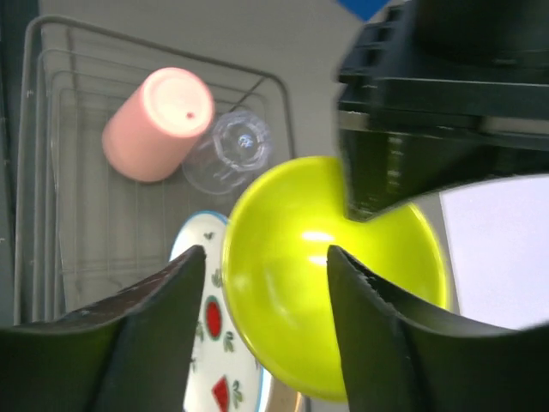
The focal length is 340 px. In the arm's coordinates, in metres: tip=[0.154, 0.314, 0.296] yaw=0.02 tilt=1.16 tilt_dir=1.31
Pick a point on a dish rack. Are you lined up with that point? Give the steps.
Dish rack: pixel (96, 231)
Where the gripper would land, going straight down: (246, 256)
Error right in the picture ≈ -0.042 m
Error up in the picture ≈ 0.039 m
Picture right, in the arm's axes = (cos(yaw), sin(yaw)) = (cos(0.02), sin(0.02)) = (1.000, 0.020)
Picture up, in the arm's axes = (-sin(yaw), cos(yaw)) = (-0.020, 1.000)
Move = error right * picture right + error up * picture up = -0.042 * (1.000, 0.020) + 0.039 * (-0.020, 1.000) = (-0.043, 0.038) m
New position = tip + move = (0.154, 0.314) + (-0.043, 0.038) = (0.111, 0.352) m
Length of the move = sqrt((-0.043)^2 + 0.038^2) = 0.057 m
Lined up (within 0.02 m)? 0.057 >= 0.02, so no
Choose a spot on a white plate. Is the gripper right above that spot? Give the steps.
White plate: pixel (227, 377)
Where the gripper would land, going straight down: (246, 256)
Error right in the picture ≈ 0.061 m (measured parallel to the ground, though from here the point appears left of the landing spot)
Error up in the picture ≈ -0.095 m
Picture right, in the arm's axes = (cos(yaw), sin(yaw)) = (cos(0.02), sin(0.02)) = (1.000, 0.020)
Picture up, in the arm's axes = (-sin(yaw), cos(yaw)) = (-0.020, 1.000)
Move = error right * picture right + error up * picture up = 0.061 * (1.000, 0.020) + (-0.095) * (-0.020, 1.000) = (0.063, -0.094) m
New position = tip + move = (0.154, 0.314) + (0.063, -0.094) = (0.217, 0.220) m
Length of the move = sqrt(0.063^2 + (-0.094)^2) = 0.113 m
Lined up (within 0.02 m)? 0.113 >= 0.02, so no
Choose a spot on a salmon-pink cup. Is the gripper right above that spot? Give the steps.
Salmon-pink cup: pixel (151, 133)
Where the gripper would land, going straight down: (246, 256)
Error right in the picture ≈ -0.022 m
Error up in the picture ≈ 0.106 m
Picture right, in the arm's axes = (cos(yaw), sin(yaw)) = (cos(0.02), sin(0.02)) = (1.000, 0.020)
Picture up, in the arm's axes = (-sin(yaw), cos(yaw)) = (-0.020, 1.000)
Move = error right * picture right + error up * picture up = -0.022 * (1.000, 0.020) + 0.106 * (-0.020, 1.000) = (-0.024, 0.106) m
New position = tip + move = (0.154, 0.314) + (-0.024, 0.106) = (0.130, 0.420) m
Length of the move = sqrt((-0.024)^2 + 0.106^2) = 0.109 m
Lined up (within 0.02 m)? 0.109 >= 0.02, so no
